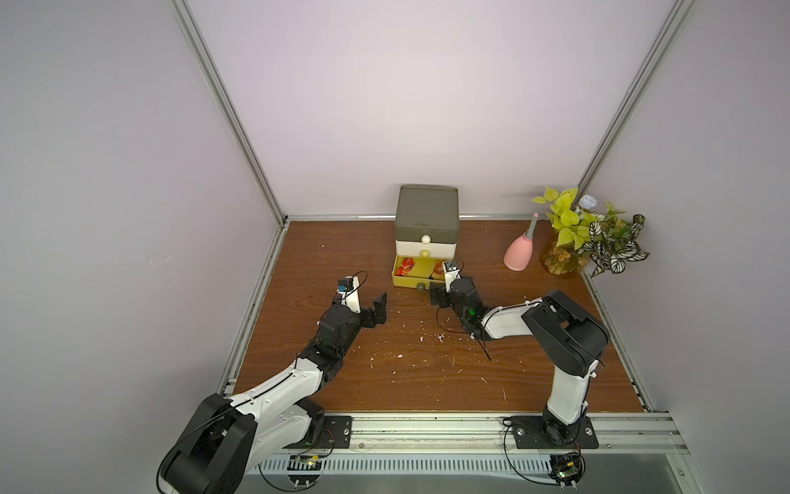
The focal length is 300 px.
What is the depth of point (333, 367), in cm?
63.8
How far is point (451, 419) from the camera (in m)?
0.78
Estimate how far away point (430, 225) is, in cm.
92.9
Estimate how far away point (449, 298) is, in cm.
86.7
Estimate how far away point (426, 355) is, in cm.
88.0
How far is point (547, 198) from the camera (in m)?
0.96
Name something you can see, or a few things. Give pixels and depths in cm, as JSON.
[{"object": "olive green top drawer", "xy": [438, 229], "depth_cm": 92.4}, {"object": "pink vase", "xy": [518, 256], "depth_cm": 103.1}]
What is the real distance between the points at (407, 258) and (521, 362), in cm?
49.1
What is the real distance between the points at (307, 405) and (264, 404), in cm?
21.8
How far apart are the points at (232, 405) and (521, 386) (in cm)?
70.9
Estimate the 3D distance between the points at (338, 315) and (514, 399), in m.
0.53
